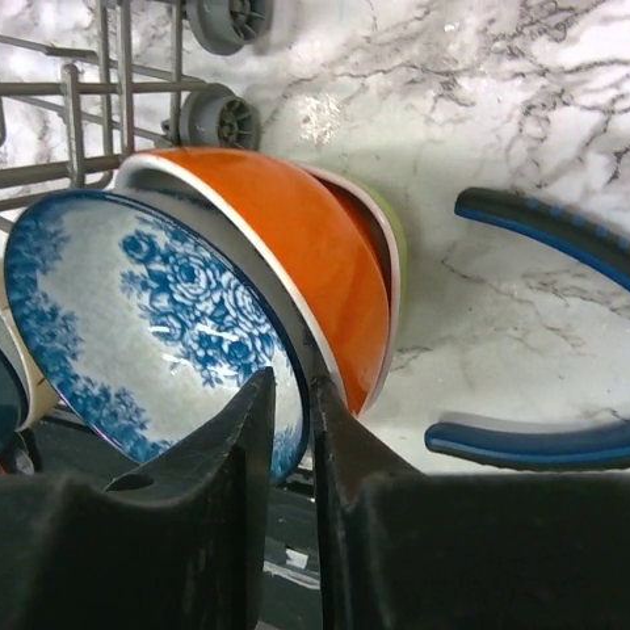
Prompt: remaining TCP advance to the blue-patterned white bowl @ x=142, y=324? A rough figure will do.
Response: 5 cm

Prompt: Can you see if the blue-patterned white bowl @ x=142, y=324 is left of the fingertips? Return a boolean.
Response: true

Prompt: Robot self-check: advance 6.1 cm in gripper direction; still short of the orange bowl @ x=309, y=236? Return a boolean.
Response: false

